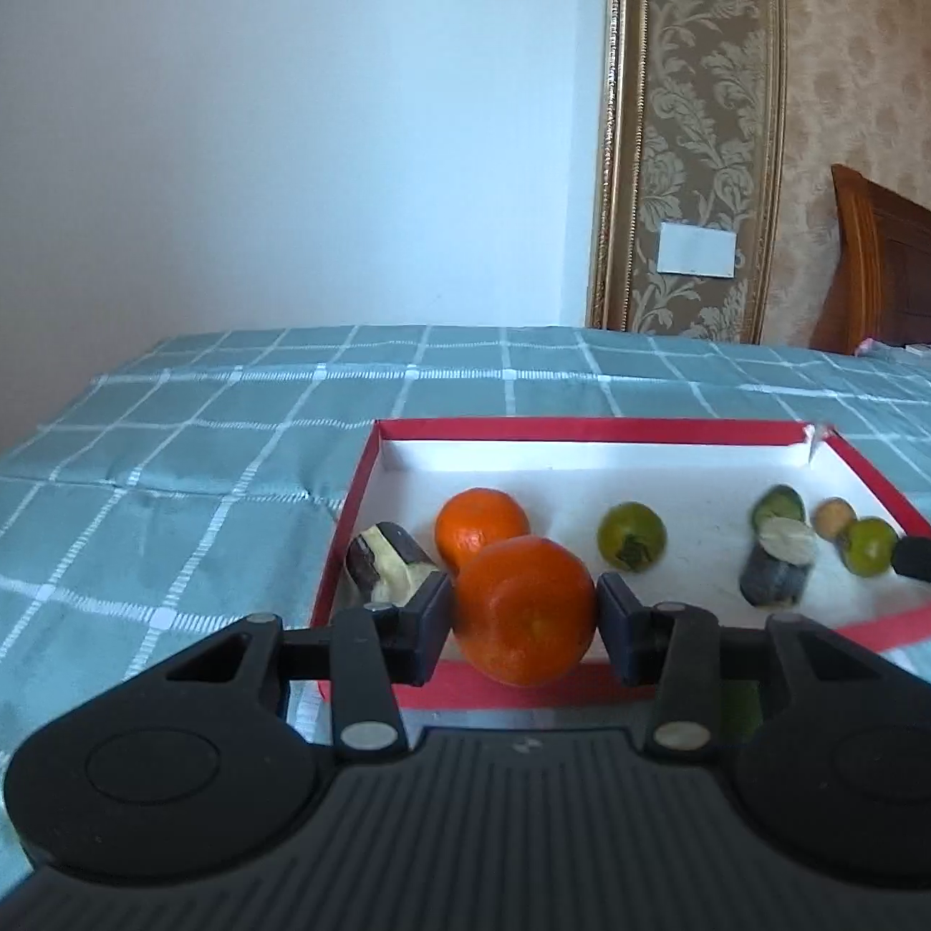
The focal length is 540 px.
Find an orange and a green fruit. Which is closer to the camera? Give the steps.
Orange: pixel (523, 596), depth ≈ 12.7 cm
Green fruit: pixel (630, 535), depth ≈ 24.3 cm
Depths: 12.7 < 24.3
Answer: orange
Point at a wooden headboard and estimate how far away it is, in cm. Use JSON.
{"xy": [912, 279], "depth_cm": 105.2}
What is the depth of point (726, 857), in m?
0.04
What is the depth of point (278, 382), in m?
0.46
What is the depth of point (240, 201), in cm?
67.0
